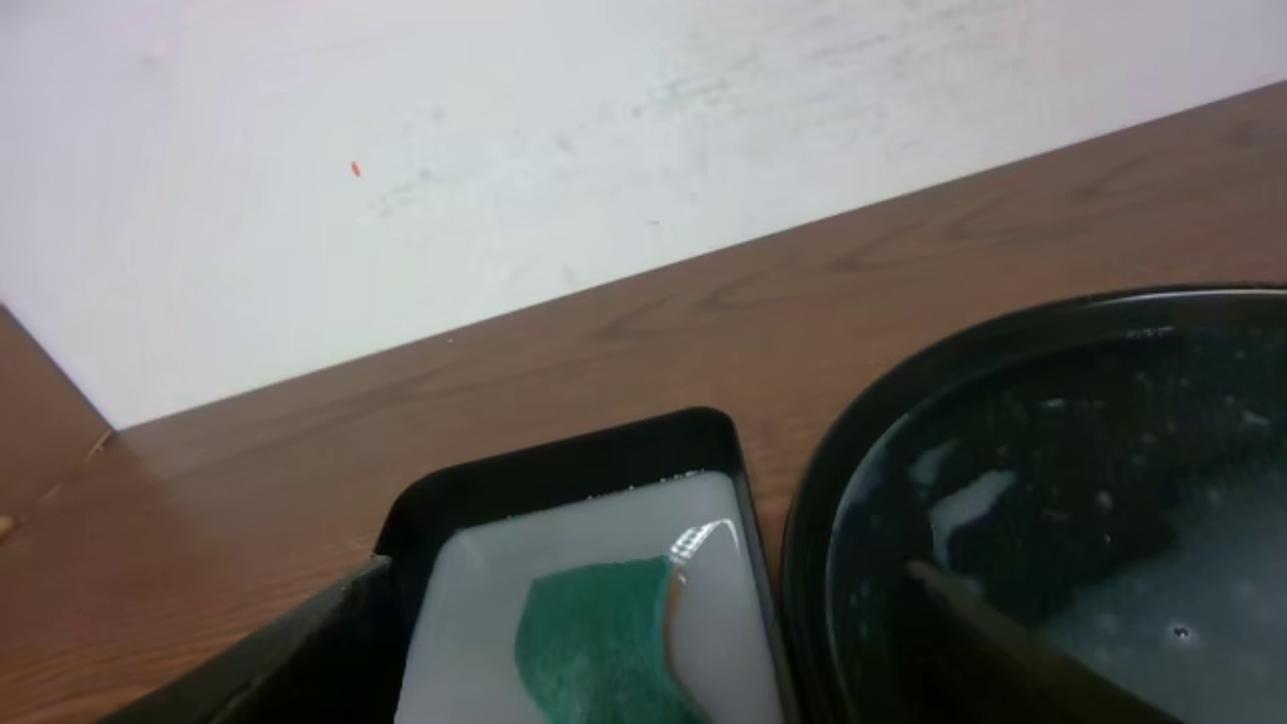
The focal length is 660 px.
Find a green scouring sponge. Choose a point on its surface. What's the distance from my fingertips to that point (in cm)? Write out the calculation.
Where the fingertips would meet: at (641, 593), depth ≈ 9.5 cm
Green scouring sponge: at (592, 626), depth ≈ 25.8 cm
Forward = object depth − fingertip depth = 25.8 − 9.5 = 16.3 cm
Right of the fingertips ≈ -2.1 cm
Down from the fingertips ≈ 7.1 cm
Total distance = √(forward² + right² + down²) = √(16.3² + (-2.1)² + 7.1²) = 17.9 cm
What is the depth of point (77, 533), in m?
0.499
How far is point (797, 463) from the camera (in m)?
0.350
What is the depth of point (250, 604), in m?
0.375
